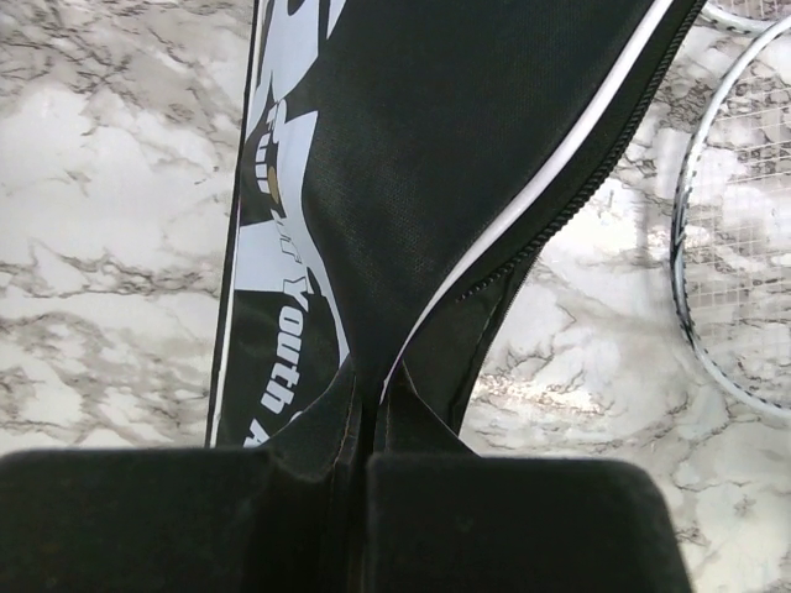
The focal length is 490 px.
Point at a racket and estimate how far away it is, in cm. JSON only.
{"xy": [732, 209], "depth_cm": 30.7}
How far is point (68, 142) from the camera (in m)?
0.280
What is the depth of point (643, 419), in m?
0.330
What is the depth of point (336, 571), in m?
0.068
